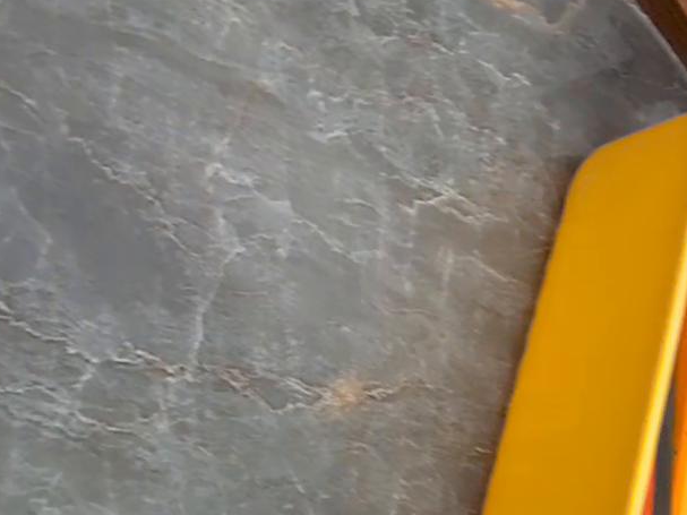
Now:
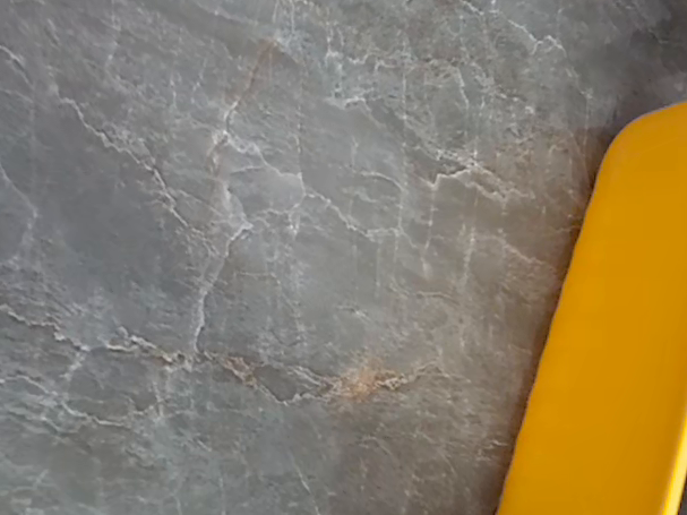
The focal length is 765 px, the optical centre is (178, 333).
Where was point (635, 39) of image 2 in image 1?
[599, 74]
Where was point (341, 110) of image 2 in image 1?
[324, 143]
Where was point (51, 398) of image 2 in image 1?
[64, 406]
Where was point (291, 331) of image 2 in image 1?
[283, 345]
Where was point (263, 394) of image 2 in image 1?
[258, 403]
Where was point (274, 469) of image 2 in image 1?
[270, 473]
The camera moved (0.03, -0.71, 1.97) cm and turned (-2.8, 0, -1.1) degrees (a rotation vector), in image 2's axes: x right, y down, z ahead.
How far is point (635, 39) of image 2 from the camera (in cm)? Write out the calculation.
Same point in image 1: (599, 74)
Lens distortion: small, but non-square pixels can throw off triangulation
Depth ≈ 32.5 cm
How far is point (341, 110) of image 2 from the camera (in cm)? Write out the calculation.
Same point in image 1: (324, 143)
Lens distortion: small, but non-square pixels can throw off triangulation
Depth ≈ 24.1 cm
